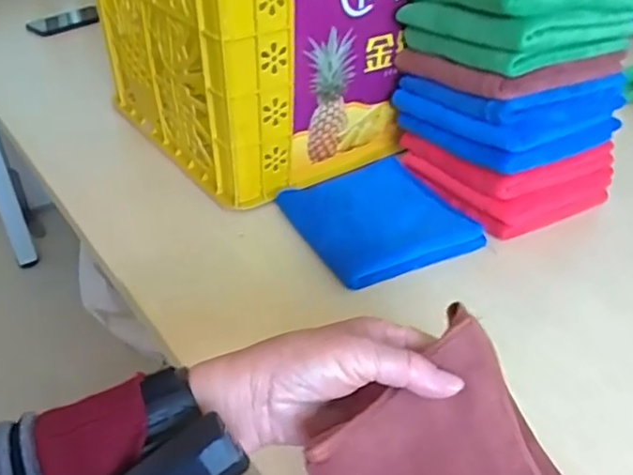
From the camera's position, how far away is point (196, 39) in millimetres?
649

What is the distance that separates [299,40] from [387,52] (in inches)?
5.10

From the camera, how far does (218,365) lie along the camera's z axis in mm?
336

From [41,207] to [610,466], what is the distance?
7.080ft

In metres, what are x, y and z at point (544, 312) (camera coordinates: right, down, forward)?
(0.202, 0.066, 0.553)

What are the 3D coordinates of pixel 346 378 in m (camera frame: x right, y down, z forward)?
(0.016, 0.074, 0.323)

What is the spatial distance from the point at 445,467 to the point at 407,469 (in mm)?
26

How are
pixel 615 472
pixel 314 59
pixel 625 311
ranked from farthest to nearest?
pixel 314 59 → pixel 625 311 → pixel 615 472

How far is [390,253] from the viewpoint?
0.623m

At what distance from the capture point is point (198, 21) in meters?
0.621

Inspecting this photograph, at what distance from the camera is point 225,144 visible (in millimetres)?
676

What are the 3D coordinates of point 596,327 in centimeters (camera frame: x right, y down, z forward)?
(24.5, 7.8, 54.8)

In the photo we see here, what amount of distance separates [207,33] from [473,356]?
43.0cm

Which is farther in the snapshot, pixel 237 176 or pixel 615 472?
pixel 237 176

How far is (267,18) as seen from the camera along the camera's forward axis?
2.018 feet

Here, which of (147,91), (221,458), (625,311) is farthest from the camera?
(147,91)

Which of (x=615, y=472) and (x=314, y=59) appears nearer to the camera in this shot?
(x=615, y=472)

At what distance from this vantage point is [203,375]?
332 mm

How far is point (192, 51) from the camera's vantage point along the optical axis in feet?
2.158

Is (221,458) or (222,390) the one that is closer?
(221,458)

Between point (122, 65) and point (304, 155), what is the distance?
37.3 centimetres

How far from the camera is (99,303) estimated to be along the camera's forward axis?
1486mm

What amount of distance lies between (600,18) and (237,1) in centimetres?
35.3
